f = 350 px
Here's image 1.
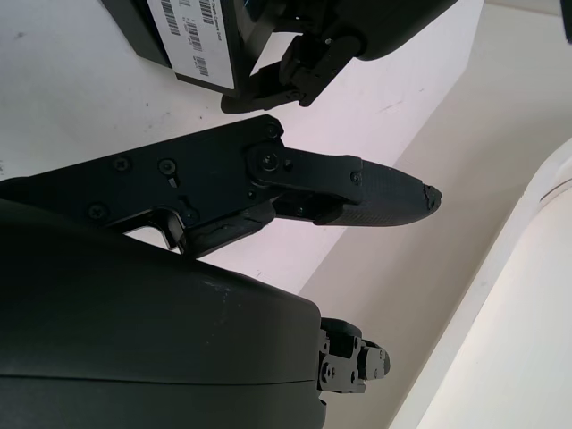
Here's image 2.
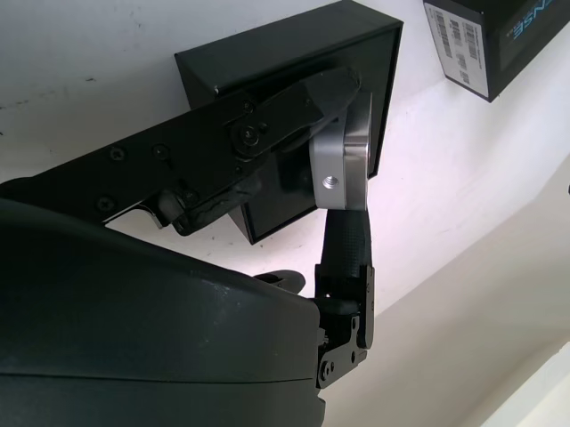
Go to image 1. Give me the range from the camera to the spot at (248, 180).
8.1 cm
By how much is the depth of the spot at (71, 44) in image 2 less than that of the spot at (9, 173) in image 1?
7.7 cm
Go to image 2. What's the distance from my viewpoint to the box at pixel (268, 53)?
12.5 cm
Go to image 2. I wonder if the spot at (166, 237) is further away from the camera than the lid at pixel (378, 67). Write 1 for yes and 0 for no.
1
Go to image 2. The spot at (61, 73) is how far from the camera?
11.7 cm
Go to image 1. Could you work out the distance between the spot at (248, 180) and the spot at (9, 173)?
18.4 cm
